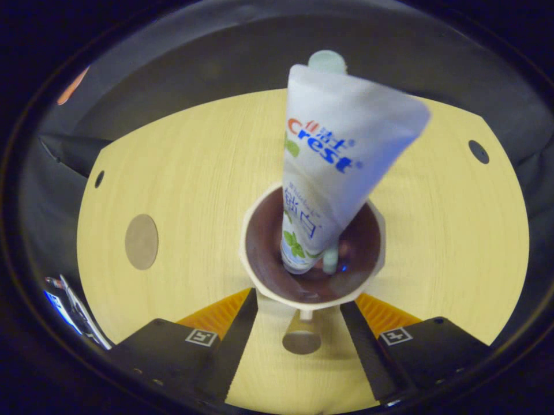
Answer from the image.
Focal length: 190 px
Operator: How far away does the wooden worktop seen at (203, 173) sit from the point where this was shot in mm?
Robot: 228 mm.
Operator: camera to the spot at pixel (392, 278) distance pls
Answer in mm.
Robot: 147 mm.
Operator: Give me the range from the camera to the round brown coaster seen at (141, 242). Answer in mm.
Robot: 220 mm.
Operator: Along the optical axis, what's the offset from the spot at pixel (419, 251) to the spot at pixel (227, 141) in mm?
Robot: 89 mm.
